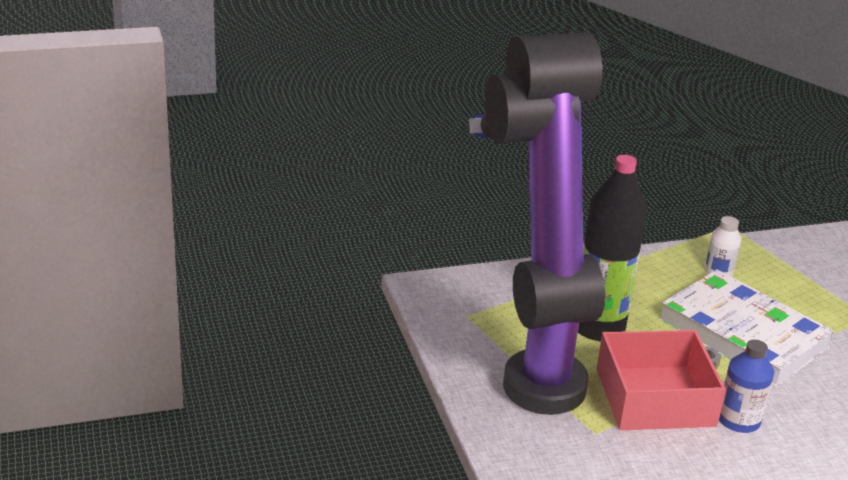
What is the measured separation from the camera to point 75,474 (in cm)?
278.3

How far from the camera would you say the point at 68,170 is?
257.6 cm

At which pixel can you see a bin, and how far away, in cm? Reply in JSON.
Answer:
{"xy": [659, 371], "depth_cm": 199.0}

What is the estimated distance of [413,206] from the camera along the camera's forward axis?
3.828 m

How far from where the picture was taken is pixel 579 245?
1.804 metres

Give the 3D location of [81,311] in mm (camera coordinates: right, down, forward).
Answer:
(-744, 155, 2763)

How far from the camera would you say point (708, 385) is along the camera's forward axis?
1.909 m

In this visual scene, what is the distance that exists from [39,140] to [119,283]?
1.264ft

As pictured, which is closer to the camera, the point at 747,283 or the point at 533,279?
the point at 533,279

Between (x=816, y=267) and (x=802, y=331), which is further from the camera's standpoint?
(x=816, y=267)

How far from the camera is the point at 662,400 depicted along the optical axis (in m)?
1.848

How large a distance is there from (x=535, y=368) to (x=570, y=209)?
0.256 metres

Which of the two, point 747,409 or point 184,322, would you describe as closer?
point 747,409

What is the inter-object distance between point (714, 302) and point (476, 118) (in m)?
0.513

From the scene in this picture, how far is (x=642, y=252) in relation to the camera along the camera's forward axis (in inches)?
90.01

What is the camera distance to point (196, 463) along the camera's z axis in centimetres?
283.5

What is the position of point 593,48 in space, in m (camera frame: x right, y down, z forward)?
(0.232, -0.262, 1.741)

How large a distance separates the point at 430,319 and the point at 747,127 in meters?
2.636
